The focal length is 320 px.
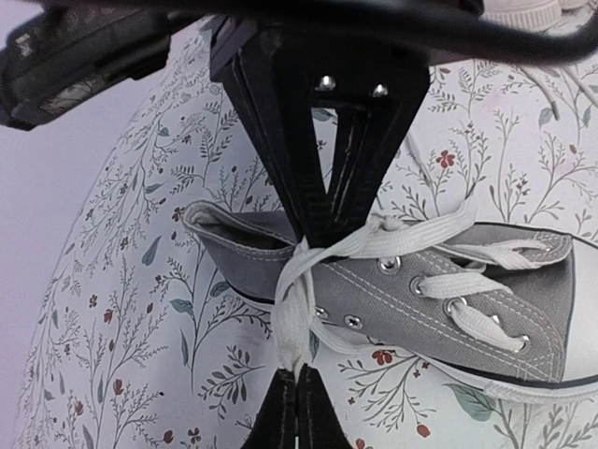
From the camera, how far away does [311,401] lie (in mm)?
72

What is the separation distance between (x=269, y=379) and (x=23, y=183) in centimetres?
40.1

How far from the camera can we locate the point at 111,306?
0.894ft

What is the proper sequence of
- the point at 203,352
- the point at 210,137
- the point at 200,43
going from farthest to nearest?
1. the point at 200,43
2. the point at 210,137
3. the point at 203,352

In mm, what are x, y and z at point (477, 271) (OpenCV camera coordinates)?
(74, 21, 114)

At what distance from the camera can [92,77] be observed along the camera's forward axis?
6.8 centimetres

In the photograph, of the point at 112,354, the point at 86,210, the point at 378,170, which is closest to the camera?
the point at 378,170

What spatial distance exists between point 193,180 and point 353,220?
0.751ft

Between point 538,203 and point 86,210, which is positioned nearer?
point 538,203

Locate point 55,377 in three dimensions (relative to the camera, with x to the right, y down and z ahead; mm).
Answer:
(-278, 181, 264)

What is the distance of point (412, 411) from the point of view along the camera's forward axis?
0.141 metres

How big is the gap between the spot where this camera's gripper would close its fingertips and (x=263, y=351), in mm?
107

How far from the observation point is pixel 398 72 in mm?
95

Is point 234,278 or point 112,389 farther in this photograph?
point 112,389

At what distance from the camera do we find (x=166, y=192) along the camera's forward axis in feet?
1.037

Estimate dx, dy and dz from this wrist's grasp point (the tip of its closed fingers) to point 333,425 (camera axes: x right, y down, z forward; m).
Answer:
(0.008, -0.005, -0.031)

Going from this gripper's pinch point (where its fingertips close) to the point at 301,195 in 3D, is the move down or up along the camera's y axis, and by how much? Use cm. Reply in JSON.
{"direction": "up", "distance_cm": 6.0}

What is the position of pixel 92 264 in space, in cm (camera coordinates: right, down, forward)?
(-23.8, 5.2, 32.0)

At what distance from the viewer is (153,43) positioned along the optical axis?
0.222 ft

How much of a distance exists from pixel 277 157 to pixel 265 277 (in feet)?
0.242

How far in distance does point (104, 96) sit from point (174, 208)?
0.287m

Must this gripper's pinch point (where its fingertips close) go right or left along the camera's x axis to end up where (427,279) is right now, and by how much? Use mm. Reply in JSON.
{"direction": "right", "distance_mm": 51}

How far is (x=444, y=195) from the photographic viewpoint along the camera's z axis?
0.192m

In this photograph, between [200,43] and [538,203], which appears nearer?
[538,203]

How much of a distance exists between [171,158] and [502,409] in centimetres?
37.6

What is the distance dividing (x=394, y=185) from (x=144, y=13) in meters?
0.185

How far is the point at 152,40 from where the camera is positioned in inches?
2.63
